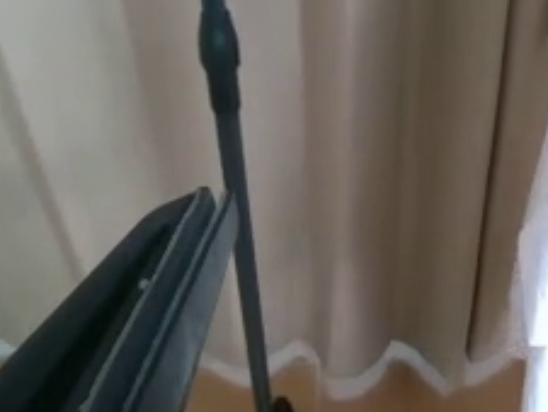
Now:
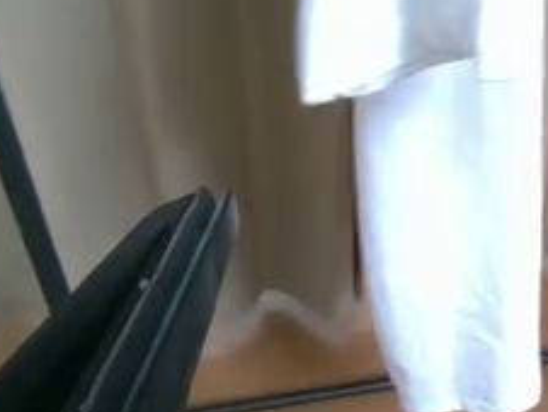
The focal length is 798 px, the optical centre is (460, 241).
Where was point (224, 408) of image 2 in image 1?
out of view
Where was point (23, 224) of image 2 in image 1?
[249, 329]
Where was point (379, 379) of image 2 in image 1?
out of view
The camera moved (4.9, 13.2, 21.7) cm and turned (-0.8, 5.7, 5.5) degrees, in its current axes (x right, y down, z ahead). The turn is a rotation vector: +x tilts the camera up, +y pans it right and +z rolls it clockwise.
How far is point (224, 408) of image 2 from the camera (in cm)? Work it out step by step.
Same point in image 1: out of view, so can't triangulate
Depth by eye ≈ 107.4 cm
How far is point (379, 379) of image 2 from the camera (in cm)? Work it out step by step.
Same point in image 1: out of view, so can't triangulate
Depth by eye ≈ 111.9 cm
